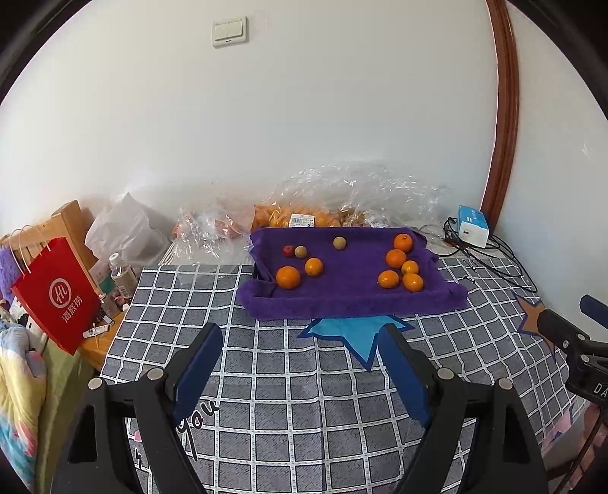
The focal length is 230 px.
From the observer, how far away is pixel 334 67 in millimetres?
413

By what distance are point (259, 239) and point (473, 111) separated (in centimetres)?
71.6

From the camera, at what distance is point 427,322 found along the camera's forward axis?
1.073 feet

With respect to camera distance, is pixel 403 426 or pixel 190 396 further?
pixel 403 426

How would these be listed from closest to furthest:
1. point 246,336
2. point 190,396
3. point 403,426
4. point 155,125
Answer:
point 190,396
point 403,426
point 246,336
point 155,125

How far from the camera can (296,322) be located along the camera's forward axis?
1.114ft

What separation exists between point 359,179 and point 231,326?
450mm

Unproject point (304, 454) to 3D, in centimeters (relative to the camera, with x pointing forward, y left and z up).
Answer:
(18.7, -0.5, -20.4)

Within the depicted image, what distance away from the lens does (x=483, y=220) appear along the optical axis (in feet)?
1.633

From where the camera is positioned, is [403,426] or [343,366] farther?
[343,366]

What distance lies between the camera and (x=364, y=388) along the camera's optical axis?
0.250m

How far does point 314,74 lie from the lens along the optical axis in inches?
16.73

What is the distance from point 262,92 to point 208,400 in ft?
2.032

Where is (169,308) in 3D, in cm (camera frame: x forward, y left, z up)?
(35.0, 22.3, -7.9)

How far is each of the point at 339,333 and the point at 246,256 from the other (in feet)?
0.763

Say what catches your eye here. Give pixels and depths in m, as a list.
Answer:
- purple towel (350, 289): 0.386 m
- checked tablecloth (304, 399): 0.242 m

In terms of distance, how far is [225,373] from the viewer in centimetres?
26.7

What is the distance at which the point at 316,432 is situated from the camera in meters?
0.207
